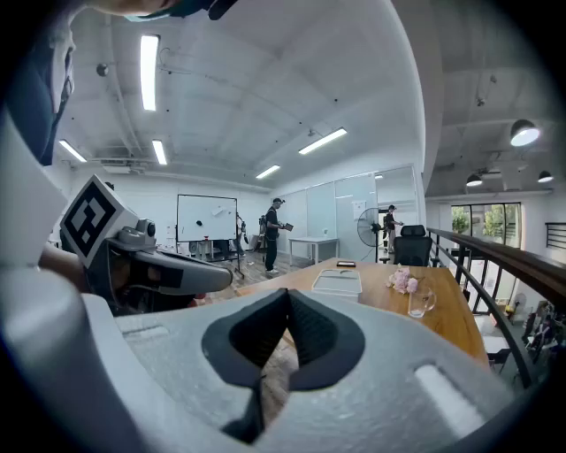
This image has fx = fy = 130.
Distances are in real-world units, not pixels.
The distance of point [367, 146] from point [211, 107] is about 13.4 feet.
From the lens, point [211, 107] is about 7.6 feet away.
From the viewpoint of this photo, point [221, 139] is 11.5 feet away.
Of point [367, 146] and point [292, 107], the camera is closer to point [292, 107].
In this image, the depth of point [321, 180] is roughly 14.1 feet.
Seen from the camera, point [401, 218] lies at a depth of 10.1 feet.
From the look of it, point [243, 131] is 10.7 feet from the camera.
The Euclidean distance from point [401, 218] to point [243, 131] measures 16.7 feet.
